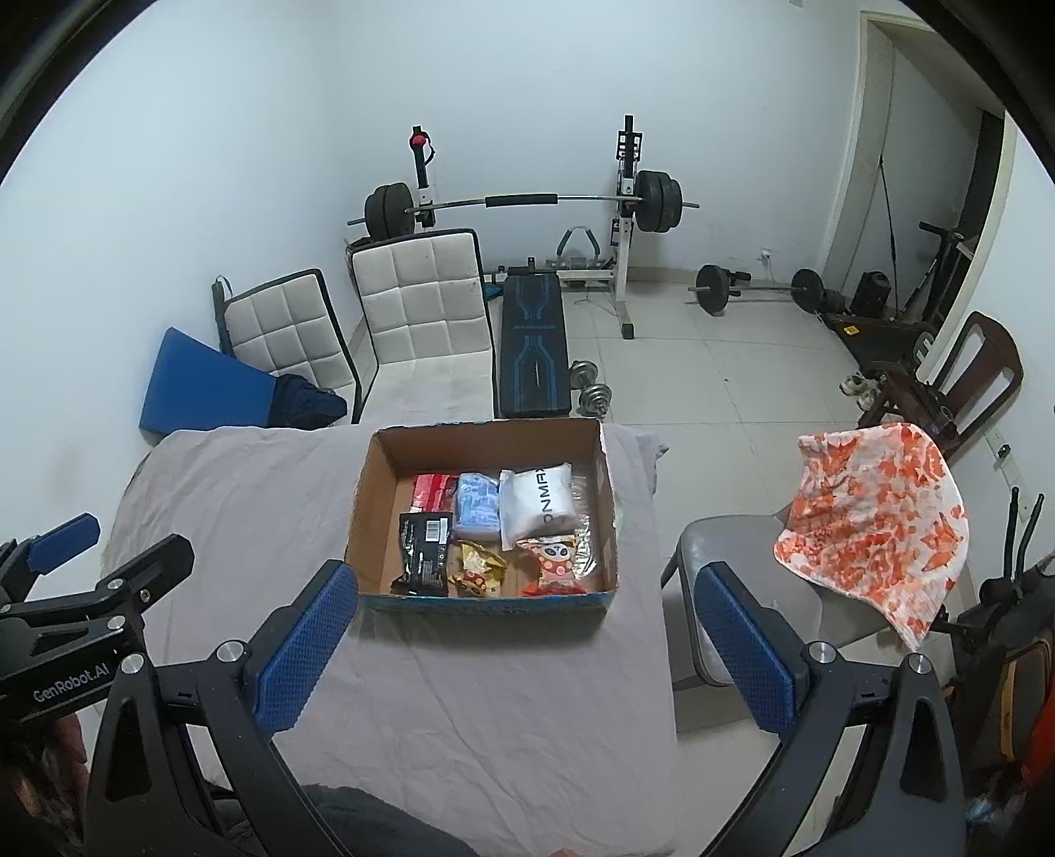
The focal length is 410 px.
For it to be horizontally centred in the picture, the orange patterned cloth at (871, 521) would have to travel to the left.
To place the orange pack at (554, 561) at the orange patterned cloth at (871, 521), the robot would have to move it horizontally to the right in the image.
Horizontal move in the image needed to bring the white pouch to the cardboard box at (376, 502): left.
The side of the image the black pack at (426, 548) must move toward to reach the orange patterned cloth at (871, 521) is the right.
